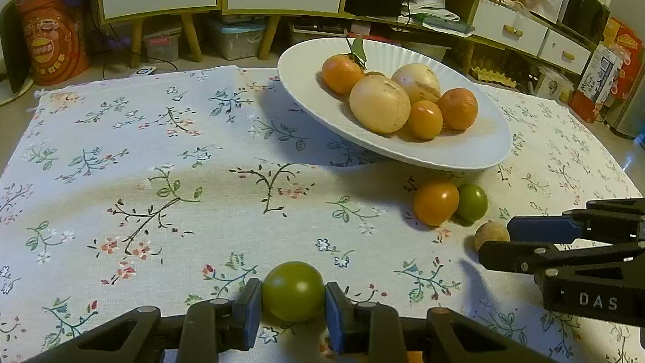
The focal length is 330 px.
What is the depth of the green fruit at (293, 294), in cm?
14.9
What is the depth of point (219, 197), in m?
0.204
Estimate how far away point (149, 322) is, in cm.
8.6
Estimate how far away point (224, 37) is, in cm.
98.2
